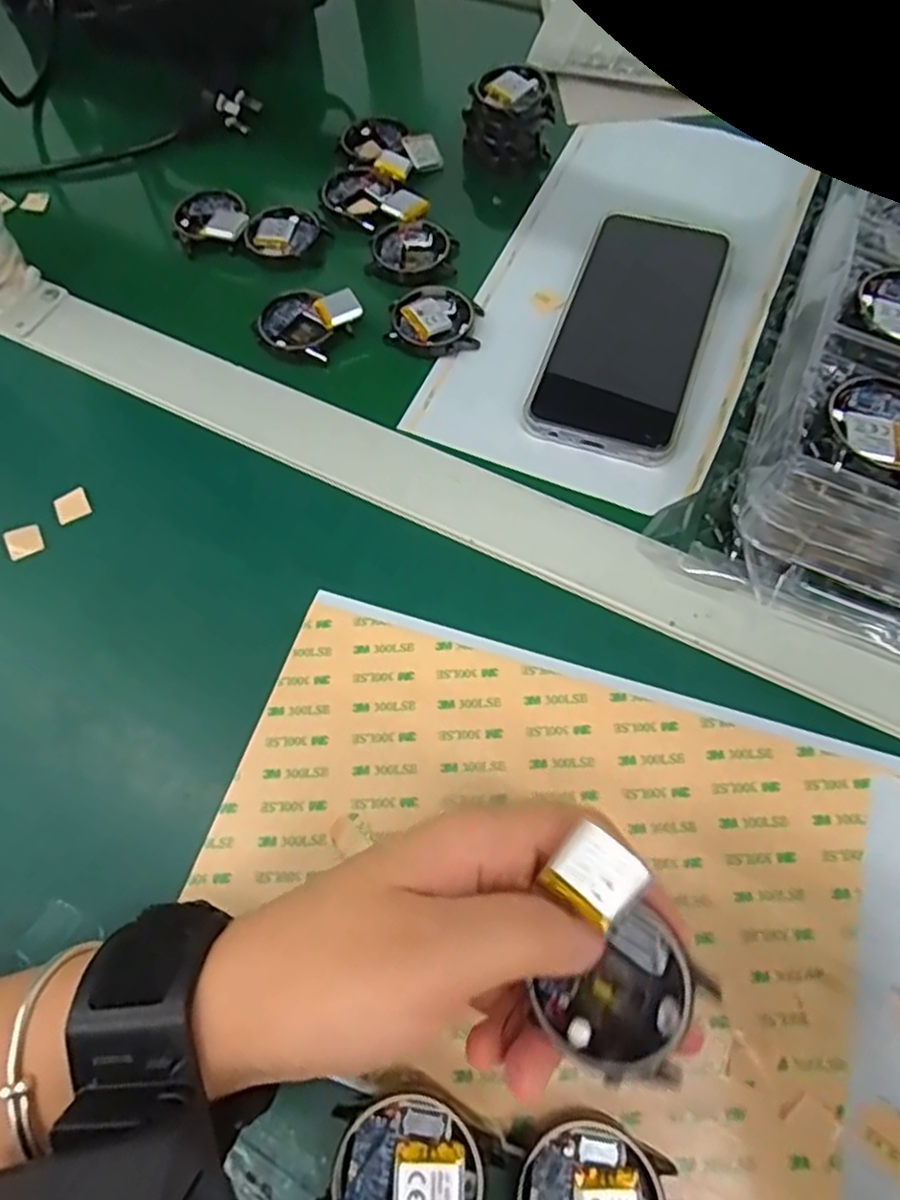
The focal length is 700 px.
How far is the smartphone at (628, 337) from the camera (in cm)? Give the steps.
Edges: (660, 221), (593, 448)
Real size across the view ~ 12.8 cm
Size in the image = sqrt((660 - 593)**2 + (448 - 221)**2) = 237 px
Depth = focal length * real size / size in the image = 700 * 12.8 / 237 = 37.8 cm
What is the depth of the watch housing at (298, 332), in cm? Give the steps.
Edges: (255, 330), (331, 330)
Real size across the view ~ 4.3 cm
Size in the image = 331 - 255 = 76 px
Depth = focal length * real size / size in the image = 700 * 4.3 / 76 = 39.6 cm
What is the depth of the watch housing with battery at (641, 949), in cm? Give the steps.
Edges: (547, 863), (678, 1082)
Real size across the view ~ 7.1 cm
Size in the image = sqrt((678 - 547)**2 + (1082 - 863)**2) = 255 px
Depth = focal length * real size / size in the image = 700 * 7.1 / 255 = 19.5 cm
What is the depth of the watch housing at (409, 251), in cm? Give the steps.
Edges: (371, 251), (458, 251)
Real size across the view ~ 5.2 cm
Size in the image = 458 - 371 = 87 px
Depth = focal length * real size / size in the image = 700 * 5.2 / 87 = 41.8 cm
